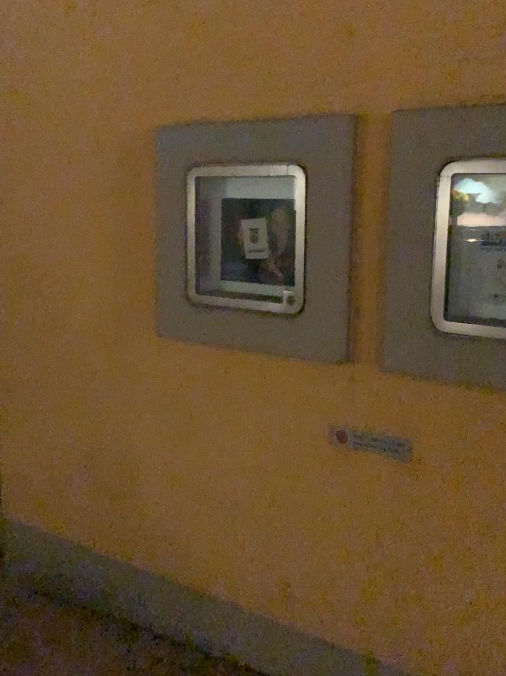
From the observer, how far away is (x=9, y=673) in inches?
101

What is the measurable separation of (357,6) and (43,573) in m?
2.45

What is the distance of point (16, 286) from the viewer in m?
2.92

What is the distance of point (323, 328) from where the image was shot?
2136mm

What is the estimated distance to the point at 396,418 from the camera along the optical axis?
211 cm

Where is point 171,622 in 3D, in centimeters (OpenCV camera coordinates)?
(-29, 102, 273)

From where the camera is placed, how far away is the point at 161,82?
2.37 meters

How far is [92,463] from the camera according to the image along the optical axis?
283 cm

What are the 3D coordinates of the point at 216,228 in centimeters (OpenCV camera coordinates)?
(-12, -35, 238)

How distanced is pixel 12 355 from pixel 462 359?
6.08 feet

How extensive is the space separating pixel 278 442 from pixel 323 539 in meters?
0.32

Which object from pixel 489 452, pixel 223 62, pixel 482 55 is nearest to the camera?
pixel 482 55

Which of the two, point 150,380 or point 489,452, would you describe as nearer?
point 489,452

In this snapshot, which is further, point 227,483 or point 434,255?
point 227,483

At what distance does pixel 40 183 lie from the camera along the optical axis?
276 centimetres

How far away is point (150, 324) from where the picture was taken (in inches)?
101

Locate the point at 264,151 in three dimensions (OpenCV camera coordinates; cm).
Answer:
(4, -54, 214)

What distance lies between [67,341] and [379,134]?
1.44m

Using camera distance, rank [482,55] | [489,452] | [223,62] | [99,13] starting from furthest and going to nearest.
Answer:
1. [99,13]
2. [223,62]
3. [489,452]
4. [482,55]

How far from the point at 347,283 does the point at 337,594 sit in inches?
37.5

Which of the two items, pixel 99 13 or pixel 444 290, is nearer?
pixel 444 290

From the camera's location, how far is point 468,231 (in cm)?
193

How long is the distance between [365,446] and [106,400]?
3.40ft
